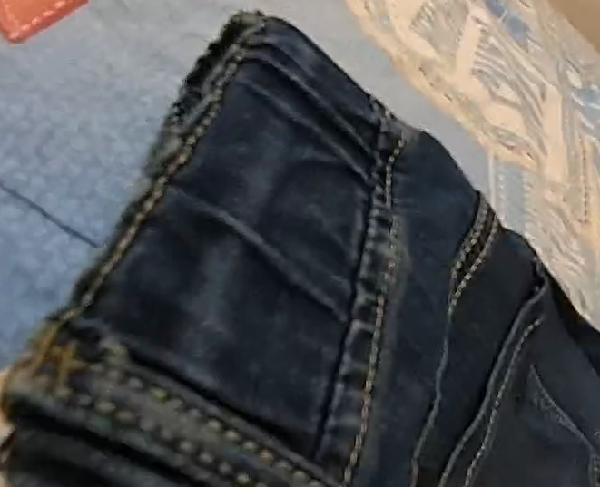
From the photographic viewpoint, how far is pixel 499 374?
18.0 cm

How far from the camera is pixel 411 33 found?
1.247 feet

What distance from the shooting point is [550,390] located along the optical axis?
7.93 inches

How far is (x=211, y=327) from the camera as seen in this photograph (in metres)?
0.09

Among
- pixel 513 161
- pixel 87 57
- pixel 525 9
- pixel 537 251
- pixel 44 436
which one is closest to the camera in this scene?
pixel 44 436

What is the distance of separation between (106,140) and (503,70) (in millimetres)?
401

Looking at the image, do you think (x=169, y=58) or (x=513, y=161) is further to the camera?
(x=513, y=161)

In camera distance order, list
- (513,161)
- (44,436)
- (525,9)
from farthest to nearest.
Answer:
(525,9)
(513,161)
(44,436)

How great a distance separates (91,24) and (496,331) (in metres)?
0.18

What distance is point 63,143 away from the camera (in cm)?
15.3

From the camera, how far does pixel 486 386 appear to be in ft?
0.56

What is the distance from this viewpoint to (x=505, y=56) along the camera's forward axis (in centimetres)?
49.0

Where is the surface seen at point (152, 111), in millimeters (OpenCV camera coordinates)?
(-49, -46, 181)

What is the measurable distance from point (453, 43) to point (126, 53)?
0.31 meters

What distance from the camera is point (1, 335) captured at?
0.11 metres

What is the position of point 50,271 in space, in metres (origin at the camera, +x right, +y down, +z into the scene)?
(-0.063, 0.005, 0.130)

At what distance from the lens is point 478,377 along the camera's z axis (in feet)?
0.56

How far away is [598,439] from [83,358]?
22.0 centimetres

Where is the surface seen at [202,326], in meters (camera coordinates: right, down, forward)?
(-0.015, 0.013, 0.084)

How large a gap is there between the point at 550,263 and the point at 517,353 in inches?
4.88

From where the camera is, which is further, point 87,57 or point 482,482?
point 87,57

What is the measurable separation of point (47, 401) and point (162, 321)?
2.1 cm

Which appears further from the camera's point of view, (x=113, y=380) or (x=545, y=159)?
(x=545, y=159)
